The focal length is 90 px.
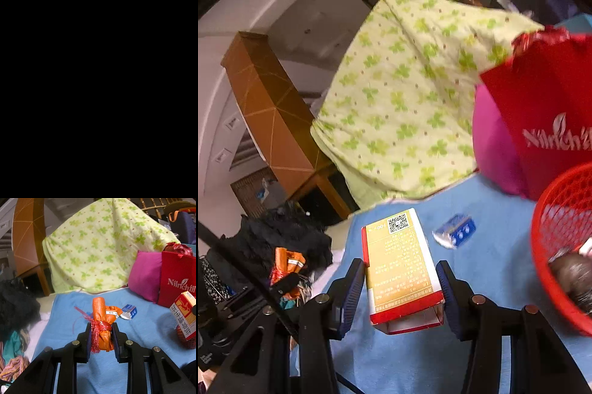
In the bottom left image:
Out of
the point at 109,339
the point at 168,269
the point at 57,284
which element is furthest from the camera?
the point at 57,284

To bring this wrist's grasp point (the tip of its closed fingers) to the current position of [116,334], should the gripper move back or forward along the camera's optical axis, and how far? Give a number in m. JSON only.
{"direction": "back", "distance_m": 0.039}

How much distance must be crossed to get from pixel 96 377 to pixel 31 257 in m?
1.17

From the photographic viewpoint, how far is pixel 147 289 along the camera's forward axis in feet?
1.80

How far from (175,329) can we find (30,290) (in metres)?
1.34

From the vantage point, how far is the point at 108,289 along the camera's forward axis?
930 millimetres

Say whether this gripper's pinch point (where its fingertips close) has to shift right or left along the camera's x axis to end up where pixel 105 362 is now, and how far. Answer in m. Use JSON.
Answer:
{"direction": "right", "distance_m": 0.023}

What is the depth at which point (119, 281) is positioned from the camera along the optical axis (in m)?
0.97

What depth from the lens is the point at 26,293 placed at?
2.411 feet

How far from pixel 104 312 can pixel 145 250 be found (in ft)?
2.71

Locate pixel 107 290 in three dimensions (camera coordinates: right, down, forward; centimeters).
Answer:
(9.4, -5.6, 90.8)

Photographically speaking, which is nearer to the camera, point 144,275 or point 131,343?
point 131,343

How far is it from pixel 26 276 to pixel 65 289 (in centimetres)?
53.7

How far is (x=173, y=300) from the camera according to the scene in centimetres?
38.6

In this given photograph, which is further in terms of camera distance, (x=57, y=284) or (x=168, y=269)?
(x=57, y=284)

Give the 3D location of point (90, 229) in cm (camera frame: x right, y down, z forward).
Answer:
(-9.8, -80.7, 89.8)

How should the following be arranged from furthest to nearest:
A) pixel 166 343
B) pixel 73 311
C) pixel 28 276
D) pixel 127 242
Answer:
pixel 28 276 → pixel 127 242 → pixel 73 311 → pixel 166 343

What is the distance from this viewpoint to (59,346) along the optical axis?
1.205ft

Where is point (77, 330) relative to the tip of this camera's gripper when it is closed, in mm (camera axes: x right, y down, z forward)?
(-115, 138, 328)

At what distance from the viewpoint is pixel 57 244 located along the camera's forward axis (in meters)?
0.93

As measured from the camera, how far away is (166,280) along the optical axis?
39.0 cm

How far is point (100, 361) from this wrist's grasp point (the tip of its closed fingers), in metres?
0.24

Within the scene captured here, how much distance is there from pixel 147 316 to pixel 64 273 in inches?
34.66

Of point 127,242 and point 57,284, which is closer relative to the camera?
point 127,242

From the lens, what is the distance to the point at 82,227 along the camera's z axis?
2.909 ft

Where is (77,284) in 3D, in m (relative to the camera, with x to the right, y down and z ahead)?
(-0.226, -0.124, 0.981)

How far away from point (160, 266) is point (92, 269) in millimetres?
729
